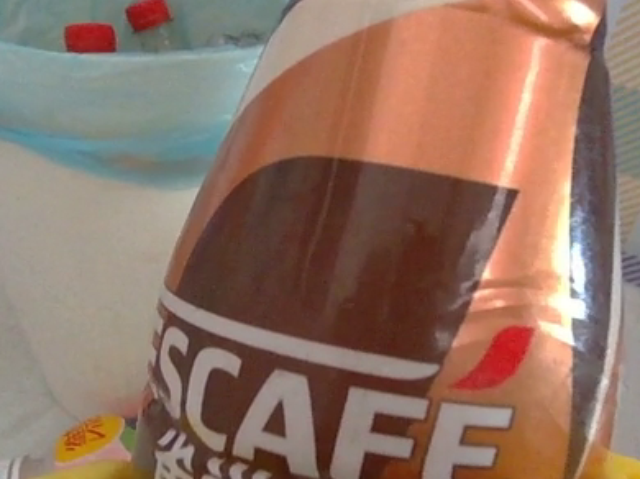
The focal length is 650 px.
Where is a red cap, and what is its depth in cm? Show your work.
Pixel: (148, 12)
Opposite edges: (128, 21), (167, 6)
Apparent size = √((167 - 128)² + (21 - 6)²) = 42 px
Physical size ≈ 3.1 cm
Depth = focal length · physical size / apparent size = 650 · 3.1 / 42 = 48.0 cm
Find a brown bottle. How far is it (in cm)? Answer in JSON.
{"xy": [374, 422], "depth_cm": 5.6}
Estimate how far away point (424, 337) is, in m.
0.056
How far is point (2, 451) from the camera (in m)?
0.441
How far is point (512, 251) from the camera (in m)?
0.058
